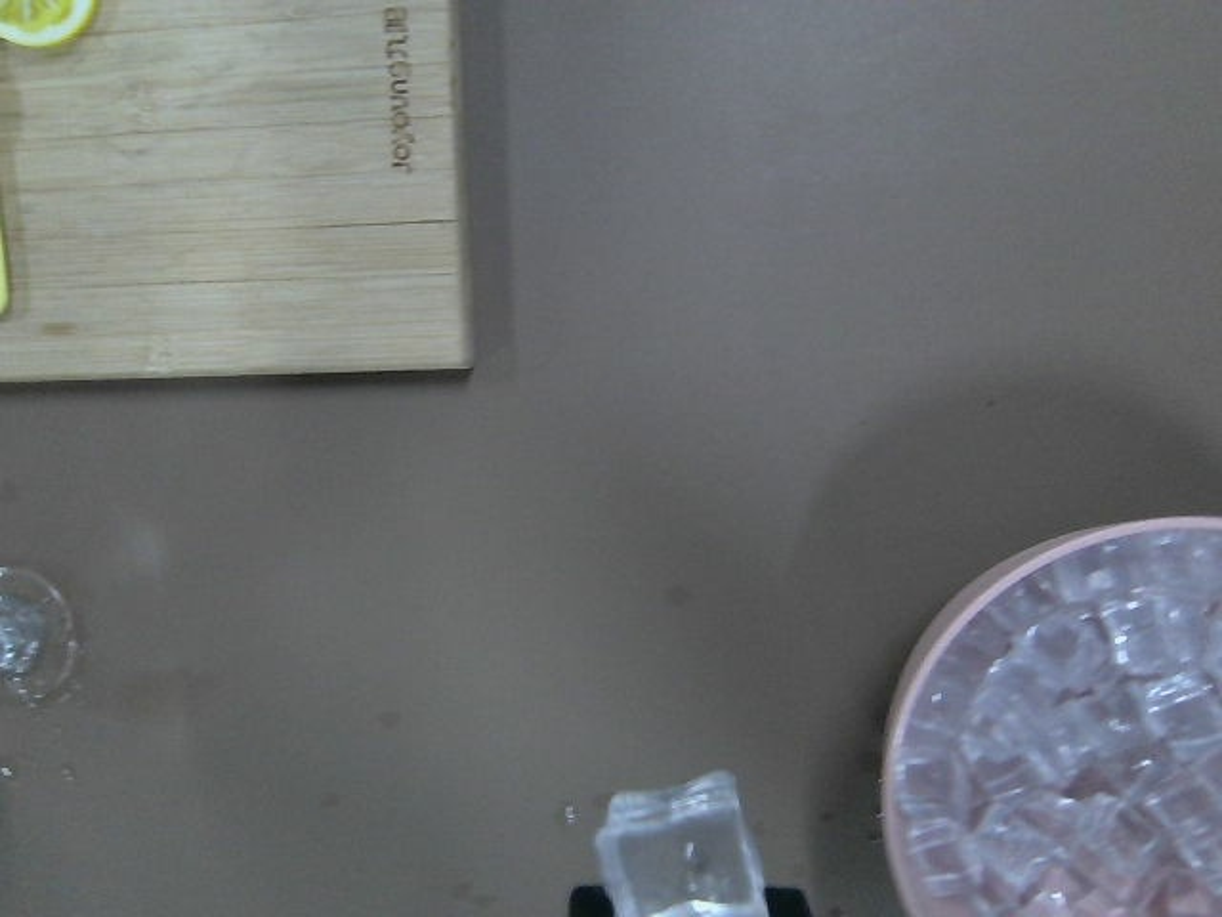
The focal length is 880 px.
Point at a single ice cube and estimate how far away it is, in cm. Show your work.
Position in the image: (671, 864)
Edges: (602, 875), (753, 841)
Size in pixels = √((753 − 602)² + (875 − 841)²) = 155 px
Real size ≈ 2.6 cm
Depth = focal length × real size ÷ size in pixels = 880 × 2.6 ÷ 155 = 14.8 cm
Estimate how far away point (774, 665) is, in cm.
39.9
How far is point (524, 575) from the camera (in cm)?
41.0
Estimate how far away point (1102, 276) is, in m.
0.37
